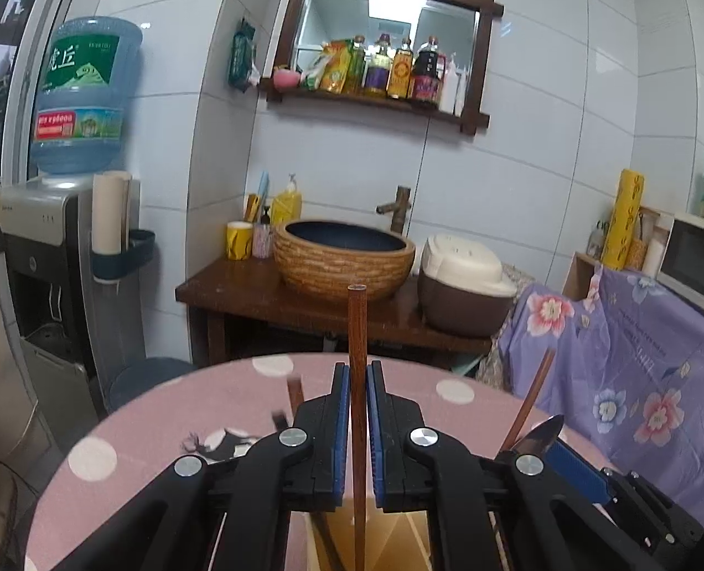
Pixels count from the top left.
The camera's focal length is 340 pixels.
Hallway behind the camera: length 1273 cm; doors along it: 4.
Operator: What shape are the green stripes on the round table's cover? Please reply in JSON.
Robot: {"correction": "The table cover has no green stripes; it is pink with white dots.", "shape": "round dots"}
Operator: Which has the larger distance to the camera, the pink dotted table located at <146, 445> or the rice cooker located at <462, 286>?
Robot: rice cooker
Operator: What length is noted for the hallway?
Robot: The hallway's noted length is 1273 cm.
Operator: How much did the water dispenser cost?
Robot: I can't tell its price from a photo.
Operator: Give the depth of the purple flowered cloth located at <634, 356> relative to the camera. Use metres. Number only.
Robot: 0.71
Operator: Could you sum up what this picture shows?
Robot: A black gripper holds a thin brown stick upright over a table in a tiled room with a sink, a mirror with a shelf of bottles, and a water dispenser.
